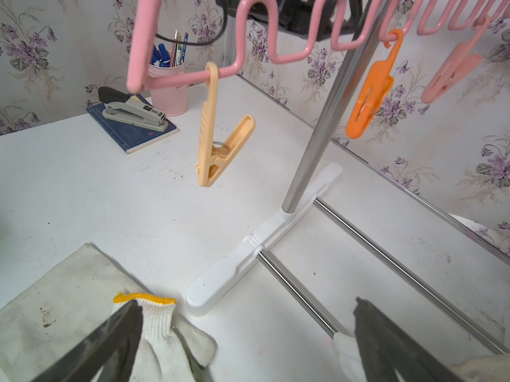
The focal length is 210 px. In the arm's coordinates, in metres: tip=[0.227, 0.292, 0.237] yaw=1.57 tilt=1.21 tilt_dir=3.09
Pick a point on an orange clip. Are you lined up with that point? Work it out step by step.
Orange clip: at (379, 82)
Going straight down, the gripper lands at: (219, 368)
Offset right in the image ≈ 0.109 m
Offset up in the image ≈ 0.163 m
Image right, in the arm's axes = (cos(yaw), sin(yaw)) = (cos(1.57), sin(1.57)) = (0.001, 1.000)
Image up, in the arm's axes = (-sin(yaw), cos(yaw)) = (-1.000, 0.001)
Move = offset right × image right + offset up × image up = 0.109 × (0.001, 1.000) + 0.163 × (-1.000, 0.001) = (-0.163, 0.109) m
New position = tip + move = (0.227, 0.292) + (-0.163, 0.109) = (0.064, 0.401) m
Distance to move = √((-0.163)² + 0.109²) = 0.196 m
Lined up (within 0.02 m)? 0.196 ≥ 0.02, so no
